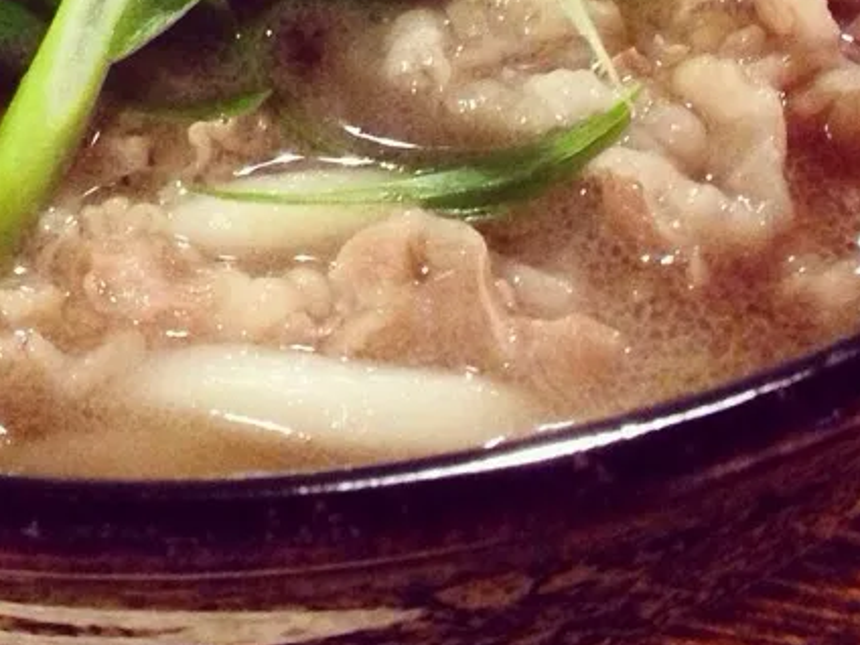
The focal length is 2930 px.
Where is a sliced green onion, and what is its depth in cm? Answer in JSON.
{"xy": [84, 25], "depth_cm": 24.9}
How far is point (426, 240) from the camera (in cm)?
24.5
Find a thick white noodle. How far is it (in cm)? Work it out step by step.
Location: (321, 402)
Edges: (114, 386), (540, 418)
Size in the image = √((540 − 114)² + (418 − 386)²) = 427 px
True size ≈ 3.5 cm
Distance = focal length × true size / size in the image = 2930 × 3.5 / 427 = 24.0 cm
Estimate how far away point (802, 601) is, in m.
0.247
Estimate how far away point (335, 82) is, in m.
0.264
